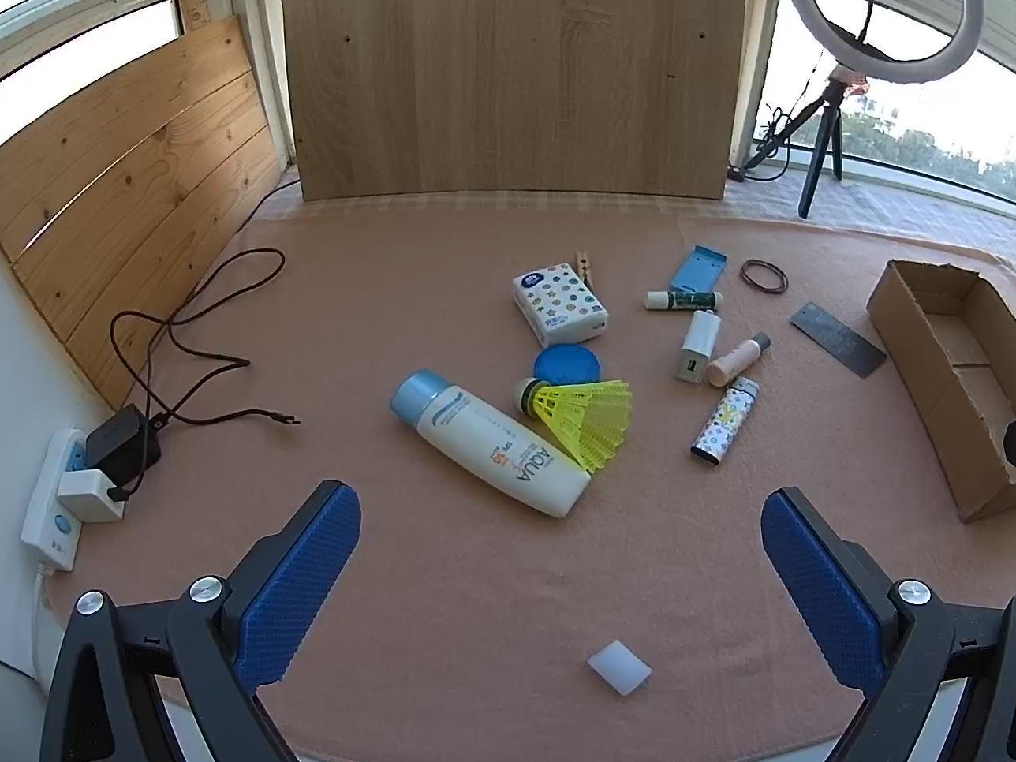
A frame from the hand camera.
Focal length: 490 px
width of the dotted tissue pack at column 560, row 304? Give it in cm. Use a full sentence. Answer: The width of the dotted tissue pack at column 560, row 304 is 6.1 centimetres.
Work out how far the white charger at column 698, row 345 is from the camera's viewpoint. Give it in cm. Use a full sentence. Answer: The camera sees the white charger at column 698, row 345 at a depth of 35.9 centimetres.
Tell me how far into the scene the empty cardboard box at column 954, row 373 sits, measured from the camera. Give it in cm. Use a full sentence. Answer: The depth of the empty cardboard box at column 954, row 373 is 30.2 centimetres.
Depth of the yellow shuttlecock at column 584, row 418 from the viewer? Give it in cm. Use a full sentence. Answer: Seen from the camera, the yellow shuttlecock at column 584, row 418 lies at a depth of 30.5 centimetres.
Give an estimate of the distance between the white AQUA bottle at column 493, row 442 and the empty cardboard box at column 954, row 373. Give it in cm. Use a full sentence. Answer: The actual distance between the white AQUA bottle at column 493, row 442 and the empty cardboard box at column 954, row 373 is close to 36.8 centimetres.
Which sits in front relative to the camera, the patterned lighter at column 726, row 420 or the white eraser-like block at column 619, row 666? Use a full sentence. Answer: From the camera's viewpoint, the closer of the patterned lighter at column 726, row 420 and the white eraser-like block at column 619, row 666 is the white eraser-like block.
